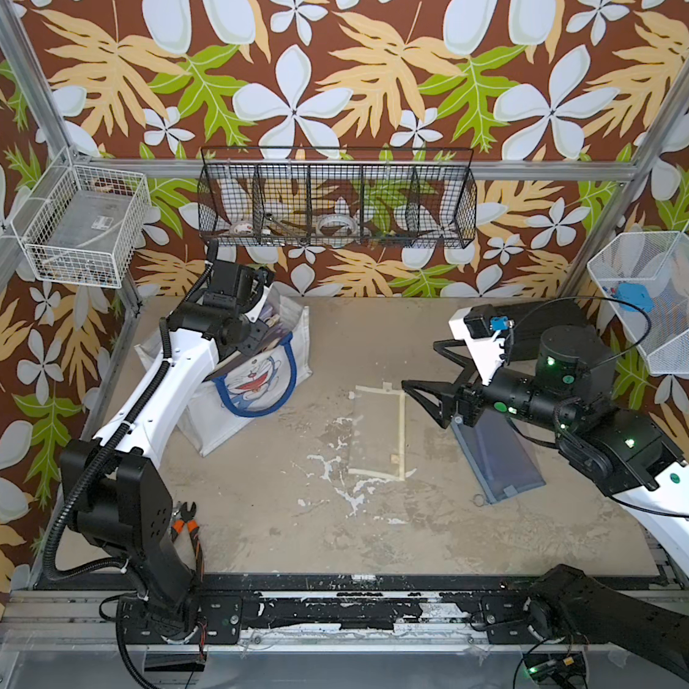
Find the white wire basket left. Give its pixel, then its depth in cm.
(86, 219), 88.1 cm
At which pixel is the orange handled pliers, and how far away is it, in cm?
(186, 512), 87.2 cm
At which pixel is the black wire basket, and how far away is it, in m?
(259, 196), 0.986 m
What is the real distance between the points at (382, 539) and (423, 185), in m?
0.73
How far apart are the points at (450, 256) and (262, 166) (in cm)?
53.1
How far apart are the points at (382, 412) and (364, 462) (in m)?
0.13
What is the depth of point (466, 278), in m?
1.22
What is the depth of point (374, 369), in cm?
109.4
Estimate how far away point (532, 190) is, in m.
1.01
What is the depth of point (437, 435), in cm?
98.3
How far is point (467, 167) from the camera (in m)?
0.93
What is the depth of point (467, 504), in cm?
88.7
